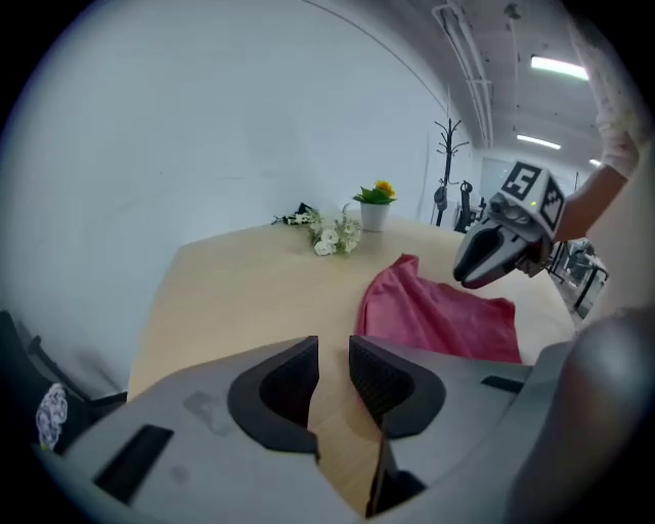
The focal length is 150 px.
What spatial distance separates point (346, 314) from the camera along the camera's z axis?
0.20m

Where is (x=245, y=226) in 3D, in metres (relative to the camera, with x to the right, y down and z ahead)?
(-0.361, -0.150, 0.602)

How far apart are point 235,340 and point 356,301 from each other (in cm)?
17.1

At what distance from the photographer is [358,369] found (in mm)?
85

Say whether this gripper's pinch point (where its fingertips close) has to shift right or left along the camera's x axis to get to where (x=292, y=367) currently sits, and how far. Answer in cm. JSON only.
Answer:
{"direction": "left", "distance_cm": 2.7}

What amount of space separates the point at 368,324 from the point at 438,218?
184.0 centimetres

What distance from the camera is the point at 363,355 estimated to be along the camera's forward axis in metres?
0.08

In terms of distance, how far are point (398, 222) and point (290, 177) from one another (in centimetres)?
53.2

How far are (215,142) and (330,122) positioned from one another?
54.6 centimetres

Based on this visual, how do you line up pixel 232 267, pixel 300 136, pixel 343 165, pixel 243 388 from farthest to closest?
1. pixel 343 165
2. pixel 300 136
3. pixel 232 267
4. pixel 243 388

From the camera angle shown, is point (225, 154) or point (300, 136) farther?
point (300, 136)

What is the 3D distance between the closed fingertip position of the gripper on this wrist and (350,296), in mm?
128

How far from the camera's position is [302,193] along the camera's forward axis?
0.71m

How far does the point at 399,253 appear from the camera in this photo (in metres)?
0.37

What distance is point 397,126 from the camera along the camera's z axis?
0.90 meters

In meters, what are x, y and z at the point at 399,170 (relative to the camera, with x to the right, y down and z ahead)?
(0.571, -0.750, 1.093)

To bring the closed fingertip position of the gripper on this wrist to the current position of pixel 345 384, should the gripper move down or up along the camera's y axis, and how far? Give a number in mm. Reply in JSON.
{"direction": "down", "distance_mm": 60}

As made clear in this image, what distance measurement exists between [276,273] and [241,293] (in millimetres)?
79

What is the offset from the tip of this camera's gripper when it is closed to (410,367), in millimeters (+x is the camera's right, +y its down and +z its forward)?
(27, -7, -55)

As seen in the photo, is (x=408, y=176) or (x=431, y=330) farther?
(x=408, y=176)

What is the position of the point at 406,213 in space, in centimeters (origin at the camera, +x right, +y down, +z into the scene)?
(75.7, -47.8, 139.2)

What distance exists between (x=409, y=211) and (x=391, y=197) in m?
1.15

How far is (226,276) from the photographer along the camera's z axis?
0.28 meters

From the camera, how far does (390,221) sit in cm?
66.8

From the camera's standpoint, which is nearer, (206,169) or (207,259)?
(207,259)

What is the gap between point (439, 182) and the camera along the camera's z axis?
4.825 feet

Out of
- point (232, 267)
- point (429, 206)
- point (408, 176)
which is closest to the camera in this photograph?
point (232, 267)
